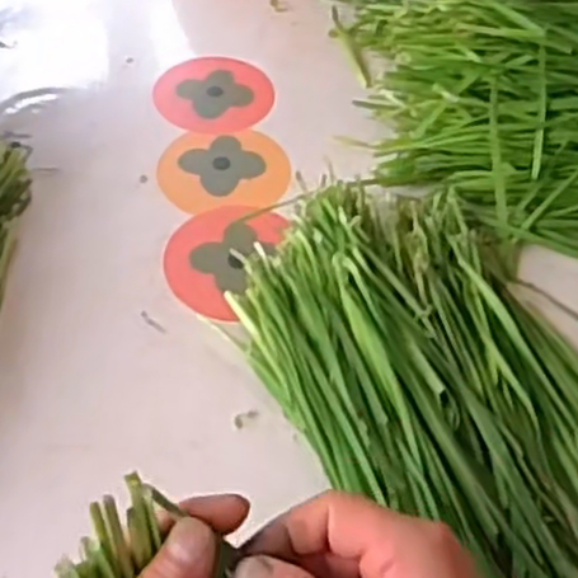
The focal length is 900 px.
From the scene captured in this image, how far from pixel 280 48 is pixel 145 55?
0.369 feet

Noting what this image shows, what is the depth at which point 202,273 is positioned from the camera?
0.580 m

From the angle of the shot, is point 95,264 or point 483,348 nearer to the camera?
point 483,348

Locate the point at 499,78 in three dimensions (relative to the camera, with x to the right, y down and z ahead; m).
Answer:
(0.151, -0.151, 0.631)

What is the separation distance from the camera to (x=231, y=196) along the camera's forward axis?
2.063 feet

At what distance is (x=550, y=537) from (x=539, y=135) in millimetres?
278

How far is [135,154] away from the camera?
654 mm

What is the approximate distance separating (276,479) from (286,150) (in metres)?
0.262

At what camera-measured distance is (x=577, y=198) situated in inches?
23.80

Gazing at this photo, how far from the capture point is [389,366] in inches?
20.16

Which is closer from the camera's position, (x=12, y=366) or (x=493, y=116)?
(x=12, y=366)

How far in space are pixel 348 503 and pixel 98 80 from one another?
1.553ft

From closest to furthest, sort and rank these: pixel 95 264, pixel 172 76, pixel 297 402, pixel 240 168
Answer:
pixel 297 402, pixel 95 264, pixel 240 168, pixel 172 76

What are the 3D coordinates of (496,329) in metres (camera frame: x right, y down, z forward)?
(0.124, 0.023, 0.544)

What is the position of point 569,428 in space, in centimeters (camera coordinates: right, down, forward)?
(15.7, 7.7, 51.0)

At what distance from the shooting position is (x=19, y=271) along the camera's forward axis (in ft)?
1.883

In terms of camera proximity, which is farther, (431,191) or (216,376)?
(431,191)

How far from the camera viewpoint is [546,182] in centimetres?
61.1

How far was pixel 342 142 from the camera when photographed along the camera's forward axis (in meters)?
0.661

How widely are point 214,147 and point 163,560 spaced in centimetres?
38.8

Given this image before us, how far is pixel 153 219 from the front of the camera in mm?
613

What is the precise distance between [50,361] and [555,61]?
0.403 meters

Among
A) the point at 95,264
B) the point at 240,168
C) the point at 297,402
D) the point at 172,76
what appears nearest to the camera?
the point at 297,402
